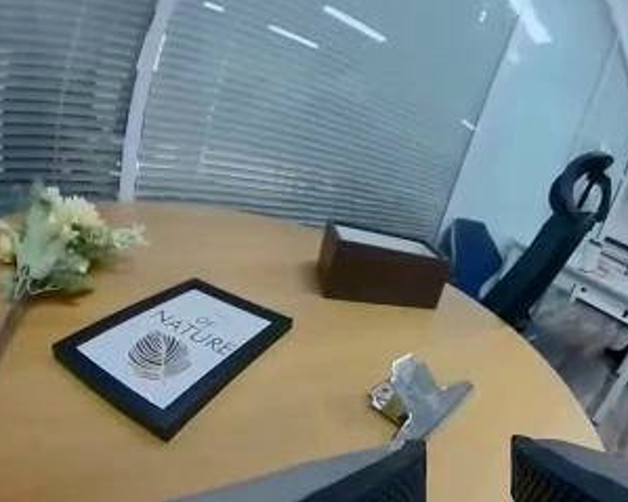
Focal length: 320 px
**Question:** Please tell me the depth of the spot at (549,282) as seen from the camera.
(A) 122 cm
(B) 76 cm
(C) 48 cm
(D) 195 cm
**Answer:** C

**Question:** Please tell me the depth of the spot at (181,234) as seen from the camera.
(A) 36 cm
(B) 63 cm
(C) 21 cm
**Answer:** B

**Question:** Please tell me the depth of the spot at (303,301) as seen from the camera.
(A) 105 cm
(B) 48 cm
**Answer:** B

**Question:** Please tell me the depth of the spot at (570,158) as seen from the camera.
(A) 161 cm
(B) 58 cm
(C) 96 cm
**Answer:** A

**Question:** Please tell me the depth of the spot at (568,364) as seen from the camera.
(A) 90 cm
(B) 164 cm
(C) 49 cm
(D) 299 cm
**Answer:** B

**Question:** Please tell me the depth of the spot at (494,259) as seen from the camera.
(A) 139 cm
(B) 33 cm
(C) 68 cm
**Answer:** A

